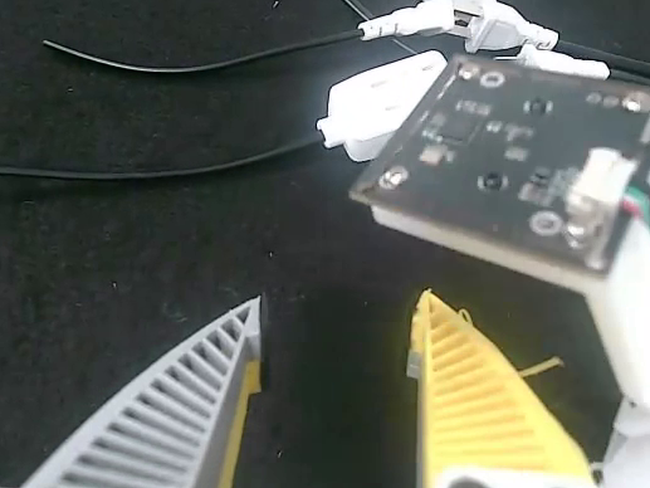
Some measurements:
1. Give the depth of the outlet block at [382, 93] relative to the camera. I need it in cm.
Approx. 20.8 centimetres
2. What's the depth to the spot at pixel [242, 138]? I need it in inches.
Approx. 8.4 inches
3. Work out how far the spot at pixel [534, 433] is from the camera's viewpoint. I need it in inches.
Approx. 3.1 inches
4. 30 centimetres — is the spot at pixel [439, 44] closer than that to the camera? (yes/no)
Yes
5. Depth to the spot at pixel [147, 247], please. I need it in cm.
Approx. 19.1 centimetres
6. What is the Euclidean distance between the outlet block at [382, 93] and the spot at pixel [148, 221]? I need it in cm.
Approx. 9.5 centimetres
